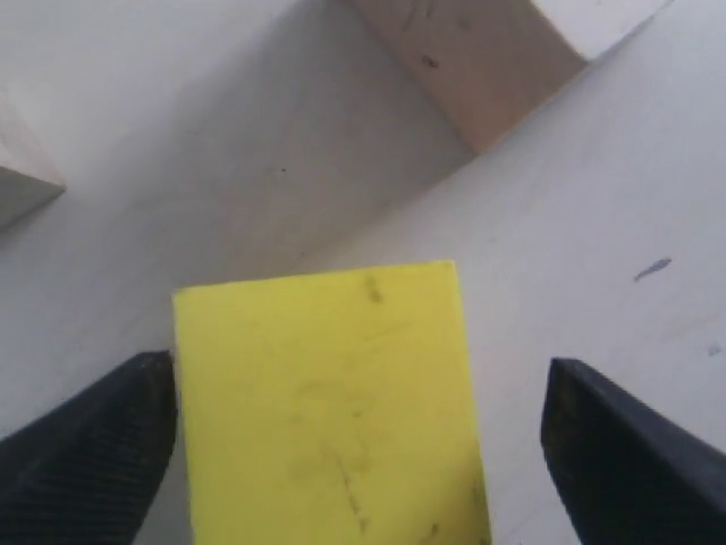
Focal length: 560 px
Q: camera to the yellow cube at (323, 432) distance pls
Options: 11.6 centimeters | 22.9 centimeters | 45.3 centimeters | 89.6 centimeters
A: 11.6 centimeters
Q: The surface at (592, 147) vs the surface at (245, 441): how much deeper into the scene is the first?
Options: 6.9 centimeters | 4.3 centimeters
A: 6.9 centimeters
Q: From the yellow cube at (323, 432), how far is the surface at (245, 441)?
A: 1.6 centimeters.
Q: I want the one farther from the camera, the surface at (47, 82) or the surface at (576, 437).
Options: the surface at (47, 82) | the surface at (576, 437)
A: the surface at (47, 82)
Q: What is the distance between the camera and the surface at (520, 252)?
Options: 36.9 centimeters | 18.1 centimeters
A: 18.1 centimeters
